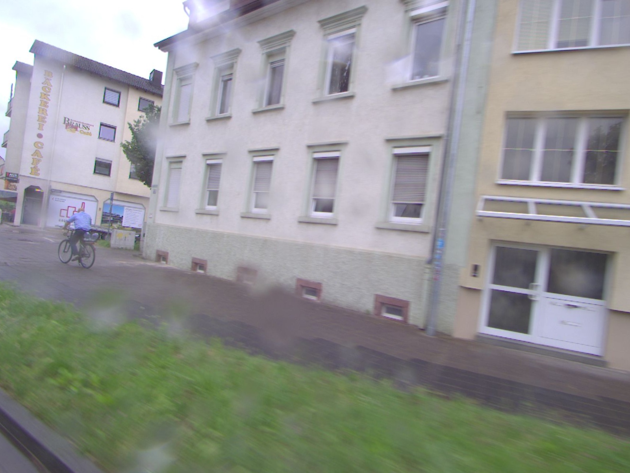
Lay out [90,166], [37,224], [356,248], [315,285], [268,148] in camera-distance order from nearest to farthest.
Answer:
1. [356,248]
2. [315,285]
3. [268,148]
4. [90,166]
5. [37,224]

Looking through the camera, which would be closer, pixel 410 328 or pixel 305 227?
pixel 410 328

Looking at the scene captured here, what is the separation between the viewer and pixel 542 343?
7596 millimetres

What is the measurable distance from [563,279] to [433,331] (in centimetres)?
276

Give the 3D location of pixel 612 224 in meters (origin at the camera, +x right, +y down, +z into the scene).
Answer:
(4.94, -0.20, 6.27)

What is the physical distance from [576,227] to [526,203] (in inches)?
39.0

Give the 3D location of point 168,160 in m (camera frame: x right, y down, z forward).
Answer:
(-6.07, -3.04, 16.53)

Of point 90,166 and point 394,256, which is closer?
point 394,256

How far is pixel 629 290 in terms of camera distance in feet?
22.7

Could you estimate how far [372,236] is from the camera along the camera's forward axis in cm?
980

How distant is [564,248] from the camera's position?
7.58m

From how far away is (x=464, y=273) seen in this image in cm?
816

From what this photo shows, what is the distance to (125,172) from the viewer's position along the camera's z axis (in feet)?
109

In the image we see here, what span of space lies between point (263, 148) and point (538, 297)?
892 cm

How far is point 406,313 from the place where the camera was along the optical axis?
8917mm

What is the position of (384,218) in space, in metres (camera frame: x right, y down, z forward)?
(1.73, -0.42, 9.63)

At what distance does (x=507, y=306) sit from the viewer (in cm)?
789

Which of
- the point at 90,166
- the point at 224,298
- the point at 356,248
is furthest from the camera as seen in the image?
the point at 90,166

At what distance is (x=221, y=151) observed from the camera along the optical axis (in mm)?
14161

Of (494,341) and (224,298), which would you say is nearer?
(494,341)

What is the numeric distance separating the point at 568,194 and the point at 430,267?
2.99 m

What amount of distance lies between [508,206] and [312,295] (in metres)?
5.54

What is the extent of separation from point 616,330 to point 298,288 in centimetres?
739
